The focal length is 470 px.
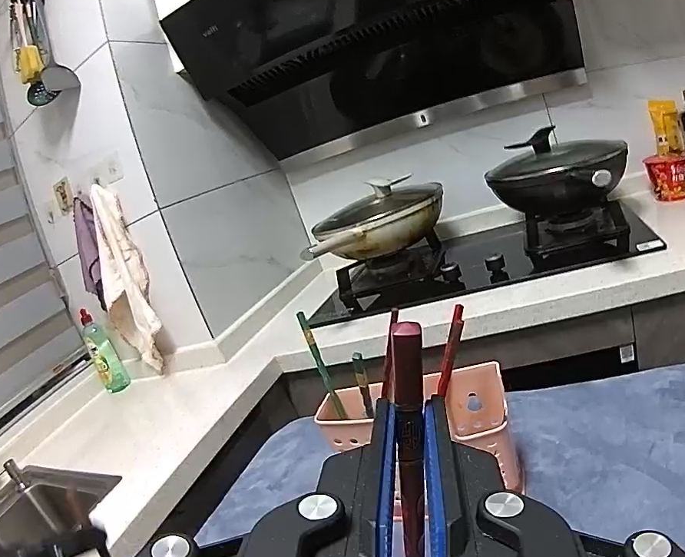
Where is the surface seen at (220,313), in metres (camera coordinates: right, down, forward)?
(-0.275, 0.076, 1.039)

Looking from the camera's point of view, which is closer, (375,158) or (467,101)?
(467,101)

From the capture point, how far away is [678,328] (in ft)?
2.172

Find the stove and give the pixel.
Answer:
(486, 257)

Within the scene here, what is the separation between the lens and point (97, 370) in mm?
1167

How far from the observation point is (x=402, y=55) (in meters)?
1.064

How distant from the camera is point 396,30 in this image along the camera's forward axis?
1003 millimetres

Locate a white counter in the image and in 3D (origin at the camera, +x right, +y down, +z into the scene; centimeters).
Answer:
(163, 433), at (-32.5, 26.7, 77.1)

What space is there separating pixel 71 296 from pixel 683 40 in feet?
5.822

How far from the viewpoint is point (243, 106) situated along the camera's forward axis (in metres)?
1.210

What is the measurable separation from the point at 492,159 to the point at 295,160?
0.561 meters

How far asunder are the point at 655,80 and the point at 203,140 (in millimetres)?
1182

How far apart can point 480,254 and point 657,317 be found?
0.450 meters

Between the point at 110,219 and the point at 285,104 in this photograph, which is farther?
the point at 285,104

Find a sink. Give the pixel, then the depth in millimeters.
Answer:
[32,503], 746 millimeters

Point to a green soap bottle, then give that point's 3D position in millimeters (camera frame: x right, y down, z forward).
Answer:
(105, 360), at (-609, 199, 1093)

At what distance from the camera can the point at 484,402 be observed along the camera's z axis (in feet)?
1.505

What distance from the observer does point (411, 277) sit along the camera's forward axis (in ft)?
3.492

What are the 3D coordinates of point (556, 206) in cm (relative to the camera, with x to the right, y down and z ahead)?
(42.0, -14.7, 87.0)

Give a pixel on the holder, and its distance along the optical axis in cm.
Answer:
[481,403], 46.0 cm

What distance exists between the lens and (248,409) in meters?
0.828

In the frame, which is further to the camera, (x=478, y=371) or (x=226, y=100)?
(x=226, y=100)
